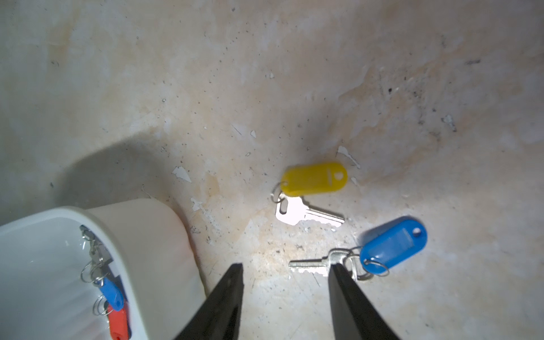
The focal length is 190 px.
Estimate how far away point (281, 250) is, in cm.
15.9
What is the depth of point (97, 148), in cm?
19.6
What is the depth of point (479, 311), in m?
0.129
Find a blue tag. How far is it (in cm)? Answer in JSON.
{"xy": [403, 240], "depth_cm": 13.1}
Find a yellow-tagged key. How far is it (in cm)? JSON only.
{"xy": [318, 178], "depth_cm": 13.9}
